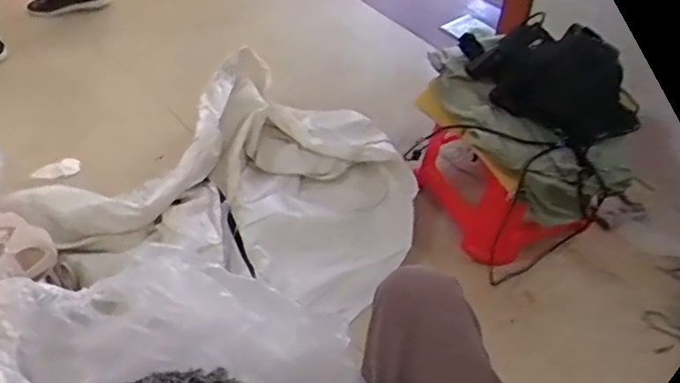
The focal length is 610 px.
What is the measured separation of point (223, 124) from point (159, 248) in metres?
0.592

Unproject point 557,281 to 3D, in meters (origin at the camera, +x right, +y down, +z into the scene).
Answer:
(0.437, 0.180, 1.233)

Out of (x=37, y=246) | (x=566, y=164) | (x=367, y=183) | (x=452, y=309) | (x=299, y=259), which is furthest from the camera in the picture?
(x=367, y=183)

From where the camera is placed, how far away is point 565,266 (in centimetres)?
127.2

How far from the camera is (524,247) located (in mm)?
1292

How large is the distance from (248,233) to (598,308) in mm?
715

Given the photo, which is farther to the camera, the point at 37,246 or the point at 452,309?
the point at 37,246

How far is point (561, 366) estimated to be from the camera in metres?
1.179

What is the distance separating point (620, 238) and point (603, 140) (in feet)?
1.044

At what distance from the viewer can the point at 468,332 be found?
0.642 m

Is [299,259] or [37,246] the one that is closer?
[37,246]

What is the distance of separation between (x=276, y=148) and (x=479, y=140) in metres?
0.544

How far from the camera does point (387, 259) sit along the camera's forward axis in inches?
50.14

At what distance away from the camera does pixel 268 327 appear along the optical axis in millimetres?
746

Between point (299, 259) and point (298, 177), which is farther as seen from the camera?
point (298, 177)

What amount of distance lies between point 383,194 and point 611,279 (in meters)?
0.512

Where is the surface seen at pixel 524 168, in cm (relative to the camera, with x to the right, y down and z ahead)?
(33.6, -4.1, 111.6)

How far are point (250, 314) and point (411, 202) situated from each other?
2.223 ft

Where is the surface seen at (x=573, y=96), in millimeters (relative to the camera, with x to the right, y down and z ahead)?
(454, -184, 1189)

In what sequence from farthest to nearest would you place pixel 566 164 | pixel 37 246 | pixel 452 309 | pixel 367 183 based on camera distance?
pixel 367 183 > pixel 566 164 > pixel 37 246 > pixel 452 309

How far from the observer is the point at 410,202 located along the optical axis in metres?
1.354

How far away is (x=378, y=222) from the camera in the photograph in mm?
1339

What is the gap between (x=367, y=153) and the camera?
141.0 centimetres
